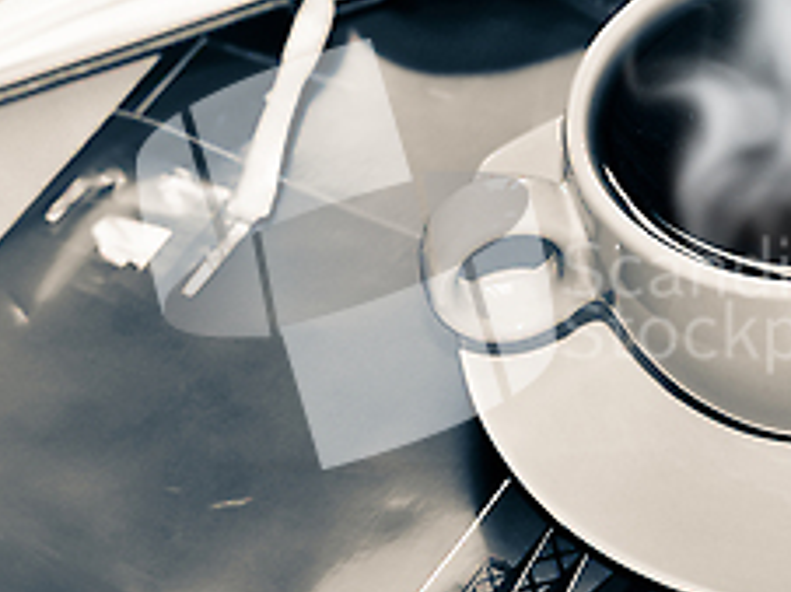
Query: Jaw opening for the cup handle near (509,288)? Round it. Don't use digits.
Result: three centimetres
